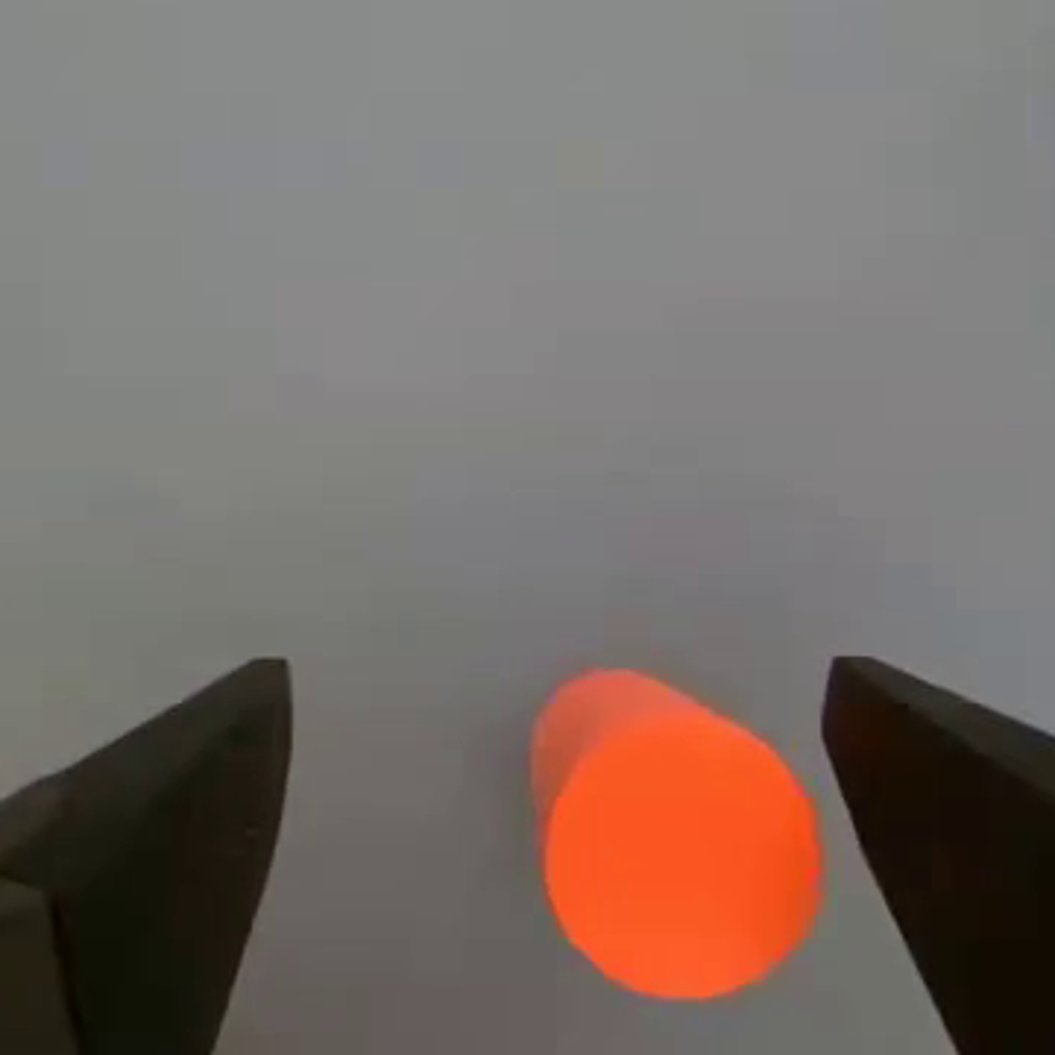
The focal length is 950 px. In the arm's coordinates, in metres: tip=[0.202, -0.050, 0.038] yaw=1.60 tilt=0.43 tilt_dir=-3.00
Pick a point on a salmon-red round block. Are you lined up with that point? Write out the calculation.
Salmon-red round block: pixel (678, 836)
Where the gripper would land: (548, 664)
Offset right in the picture ≈ 0.011 m
Offset up in the picture ≈ -0.011 m
Picture right, in the arm's axes = (cos(yaw), sin(yaw)) = (cos(1.60), sin(1.60)) = (-0.029, 1.000)
Picture up, in the arm's axes = (-sin(yaw), cos(yaw)) = (-1.000, -0.029)
Move = offset right * picture right + offset up * picture up = 0.011 * (-0.029, 1.000) + (-0.011) * (-1.000, -0.029) = (0.011, 0.011) m
Goal = tip + move = (0.202, -0.050) + (0.011, 0.011) = (0.213, -0.039) m
Length of the move = sqrt(0.011^2 + 0.011^2) = 0.016 m
Lined up (within 0.02 m)? 0.016 < 0.02, so yes
